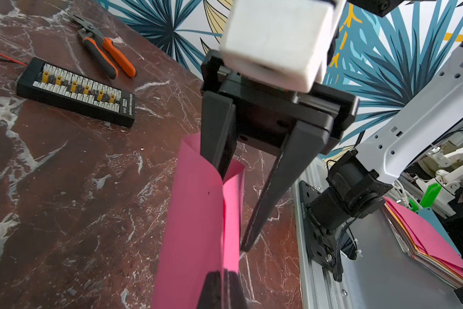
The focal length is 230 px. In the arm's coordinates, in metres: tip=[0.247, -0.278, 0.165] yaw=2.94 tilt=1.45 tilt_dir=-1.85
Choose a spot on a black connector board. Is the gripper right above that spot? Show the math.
Black connector board: pixel (75, 92)
Going straight down, the gripper lands: below the picture
Gap right in the picture ≈ -0.159 m
Gap up in the picture ≈ 0.264 m
Picture right, in the arm's axes = (cos(yaw), sin(yaw)) = (cos(2.94), sin(2.94)) = (-0.980, 0.200)
Picture up, in the arm's axes = (-sin(yaw), cos(yaw)) = (-0.200, -0.980)
Move = gap right × picture right + gap up × picture up = -0.159 × (-0.980, 0.200) + 0.264 × (-0.200, -0.980) = (0.103, -0.291) m
Goal = tip + move = (0.247, -0.278) + (0.103, -0.291) = (0.350, -0.569) m
Distance to move = √(0.103² + (-0.291)²) = 0.309 m
Lined up (within 0.02 m)? 0.309 ≥ 0.02, so no
